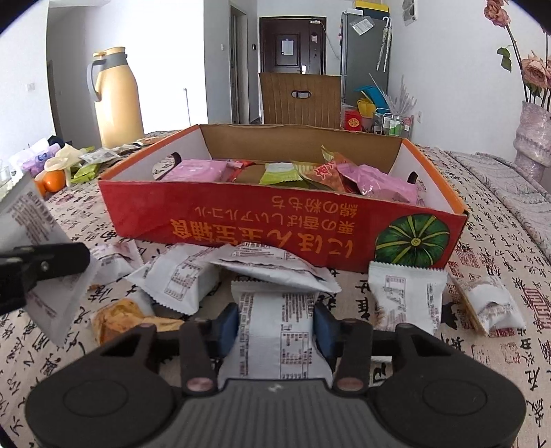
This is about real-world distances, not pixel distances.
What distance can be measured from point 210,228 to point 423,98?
1909mm

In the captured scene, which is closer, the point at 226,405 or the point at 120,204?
the point at 226,405

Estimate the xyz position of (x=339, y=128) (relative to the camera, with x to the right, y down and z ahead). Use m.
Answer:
(0.297, -0.579, 1.107)

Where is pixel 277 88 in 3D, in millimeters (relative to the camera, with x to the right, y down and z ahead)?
(2, -733, 1010)

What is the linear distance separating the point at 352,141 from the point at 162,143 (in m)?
0.261

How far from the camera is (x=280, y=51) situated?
3.533 m

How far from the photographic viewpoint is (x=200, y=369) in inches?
2.42

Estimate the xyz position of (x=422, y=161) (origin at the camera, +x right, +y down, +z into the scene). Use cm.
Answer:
(16.3, -9.9, 24.3)

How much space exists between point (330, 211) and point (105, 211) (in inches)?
11.67

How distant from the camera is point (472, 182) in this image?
392 mm

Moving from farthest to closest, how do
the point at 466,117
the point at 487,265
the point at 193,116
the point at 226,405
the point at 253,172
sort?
the point at 193,116 > the point at 466,117 > the point at 253,172 > the point at 487,265 > the point at 226,405

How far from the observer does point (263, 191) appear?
16.9 centimetres

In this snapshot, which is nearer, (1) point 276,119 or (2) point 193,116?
(1) point 276,119

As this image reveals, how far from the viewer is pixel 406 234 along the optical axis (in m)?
0.166

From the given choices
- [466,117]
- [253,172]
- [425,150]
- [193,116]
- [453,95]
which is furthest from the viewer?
[193,116]

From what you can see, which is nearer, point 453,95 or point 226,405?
point 226,405

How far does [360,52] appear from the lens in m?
2.109

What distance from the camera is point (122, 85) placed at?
49.5cm

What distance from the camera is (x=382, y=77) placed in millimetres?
2235

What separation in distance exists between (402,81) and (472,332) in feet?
8.143

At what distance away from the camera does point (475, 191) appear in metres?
0.358

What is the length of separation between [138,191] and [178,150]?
6.22 inches

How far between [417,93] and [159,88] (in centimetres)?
260.7
